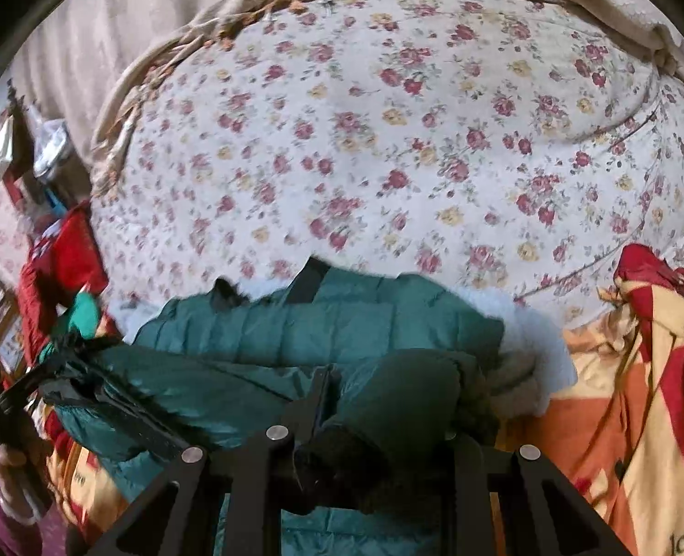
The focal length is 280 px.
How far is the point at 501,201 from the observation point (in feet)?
0.960

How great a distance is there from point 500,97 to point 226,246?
453 mm

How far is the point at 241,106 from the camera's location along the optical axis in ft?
1.181

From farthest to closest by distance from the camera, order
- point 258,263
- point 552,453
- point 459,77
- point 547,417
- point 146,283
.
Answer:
point 146,283 → point 258,263 → point 459,77 → point 547,417 → point 552,453

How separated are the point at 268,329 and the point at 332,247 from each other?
0.476 ft

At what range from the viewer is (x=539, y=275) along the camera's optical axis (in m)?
0.275

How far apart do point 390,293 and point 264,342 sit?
5.28 inches

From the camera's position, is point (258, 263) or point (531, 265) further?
point (258, 263)

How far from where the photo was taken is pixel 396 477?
0.199 feet

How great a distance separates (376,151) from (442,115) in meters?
0.098

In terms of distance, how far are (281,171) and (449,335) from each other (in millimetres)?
307

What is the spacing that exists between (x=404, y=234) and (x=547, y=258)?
7.05 inches

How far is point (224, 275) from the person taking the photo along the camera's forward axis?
1.448ft

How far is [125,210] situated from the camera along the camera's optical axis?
0.559m

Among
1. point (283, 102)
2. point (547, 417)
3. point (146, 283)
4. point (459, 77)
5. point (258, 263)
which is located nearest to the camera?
point (547, 417)

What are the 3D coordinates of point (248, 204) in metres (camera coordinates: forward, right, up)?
(0.405, -0.141, 0.113)

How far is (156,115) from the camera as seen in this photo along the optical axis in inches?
16.33

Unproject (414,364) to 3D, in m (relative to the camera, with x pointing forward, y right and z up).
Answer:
(0.086, 0.023, -0.027)

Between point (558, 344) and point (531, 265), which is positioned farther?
point (531, 265)

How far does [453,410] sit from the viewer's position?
78 mm

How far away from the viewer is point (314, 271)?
32.6 centimetres

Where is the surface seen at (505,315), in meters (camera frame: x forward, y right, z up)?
(0.252, 0.167, -0.035)

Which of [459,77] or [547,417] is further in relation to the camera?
[459,77]
